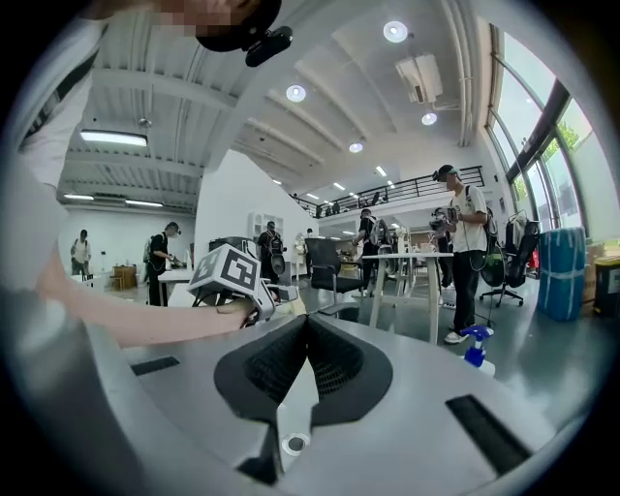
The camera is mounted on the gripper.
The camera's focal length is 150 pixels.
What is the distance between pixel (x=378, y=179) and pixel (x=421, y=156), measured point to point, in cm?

roughly 234 centimeters

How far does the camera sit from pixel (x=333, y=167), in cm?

roughly 679 centimeters

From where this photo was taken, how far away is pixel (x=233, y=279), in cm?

roughly 20 centimeters

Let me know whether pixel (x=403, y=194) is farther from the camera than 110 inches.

yes

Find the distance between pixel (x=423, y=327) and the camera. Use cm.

roughly 125 centimeters

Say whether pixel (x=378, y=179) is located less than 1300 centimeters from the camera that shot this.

yes

